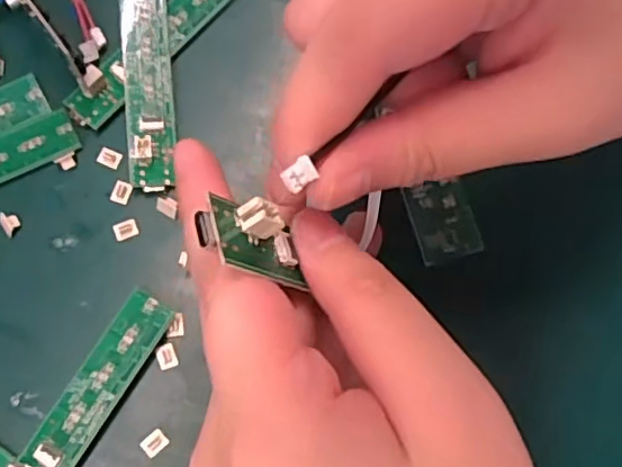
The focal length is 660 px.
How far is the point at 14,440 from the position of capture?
0.673ft

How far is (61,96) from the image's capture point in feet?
0.79

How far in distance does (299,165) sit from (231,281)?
28 millimetres

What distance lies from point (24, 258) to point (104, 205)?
1.34 inches

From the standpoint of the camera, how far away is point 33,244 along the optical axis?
0.23 meters

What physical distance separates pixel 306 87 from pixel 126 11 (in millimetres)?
136

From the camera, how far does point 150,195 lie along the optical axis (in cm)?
23.4

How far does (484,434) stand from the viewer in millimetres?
132

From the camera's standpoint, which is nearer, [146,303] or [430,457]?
[430,457]

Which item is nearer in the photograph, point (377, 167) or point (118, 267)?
point (377, 167)

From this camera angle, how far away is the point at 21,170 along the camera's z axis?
0.23 meters

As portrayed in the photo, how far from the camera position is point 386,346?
0.14m

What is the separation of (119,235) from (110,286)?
1.8 centimetres

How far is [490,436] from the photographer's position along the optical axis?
0.440ft

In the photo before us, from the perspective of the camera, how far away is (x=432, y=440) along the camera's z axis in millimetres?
128

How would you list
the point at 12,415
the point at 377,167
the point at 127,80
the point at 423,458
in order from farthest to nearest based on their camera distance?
the point at 127,80 → the point at 12,415 → the point at 377,167 → the point at 423,458

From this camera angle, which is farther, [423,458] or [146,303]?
[146,303]

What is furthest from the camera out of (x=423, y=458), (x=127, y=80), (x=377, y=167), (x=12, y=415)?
(x=127, y=80)

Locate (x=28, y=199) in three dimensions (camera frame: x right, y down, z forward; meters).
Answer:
(-0.102, -0.012, 0.230)

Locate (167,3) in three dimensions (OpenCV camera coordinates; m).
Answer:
(-0.055, -0.088, 0.252)

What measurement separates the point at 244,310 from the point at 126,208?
0.11 metres

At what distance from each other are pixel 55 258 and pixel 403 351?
0.14 metres

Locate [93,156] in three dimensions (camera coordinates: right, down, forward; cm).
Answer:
(-8.0, -2.8, 23.7)
